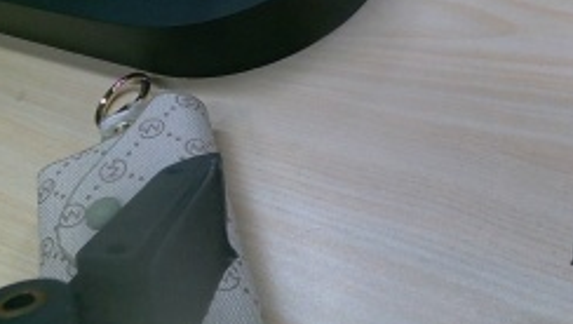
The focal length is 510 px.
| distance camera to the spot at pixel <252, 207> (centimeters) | 17.9 |
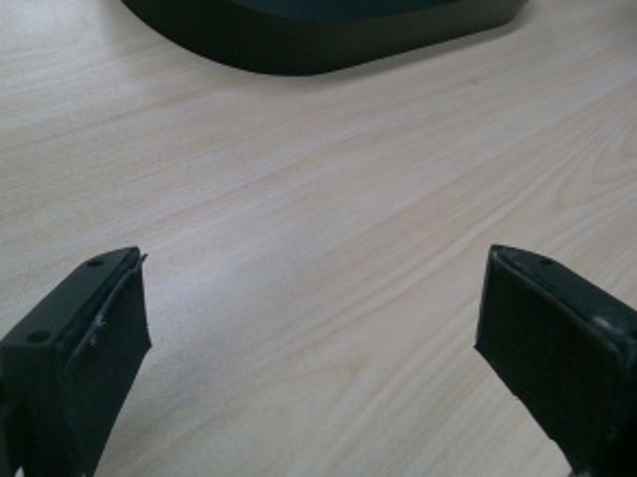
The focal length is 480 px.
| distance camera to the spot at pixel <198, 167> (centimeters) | 17.0 |
